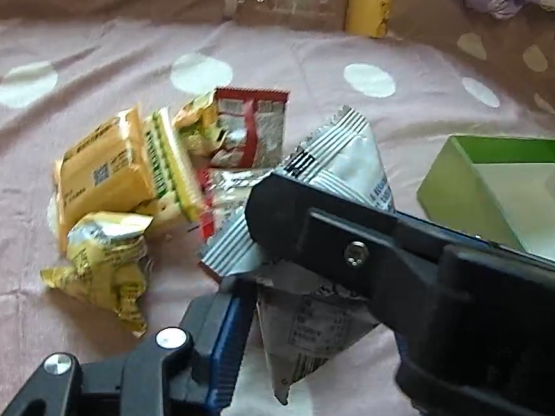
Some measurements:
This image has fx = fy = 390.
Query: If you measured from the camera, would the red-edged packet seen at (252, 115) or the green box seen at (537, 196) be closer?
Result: It's the red-edged packet.
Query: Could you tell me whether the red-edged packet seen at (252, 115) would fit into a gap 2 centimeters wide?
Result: no
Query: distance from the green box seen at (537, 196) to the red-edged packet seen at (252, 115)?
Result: The distance is about 32.9 centimeters.
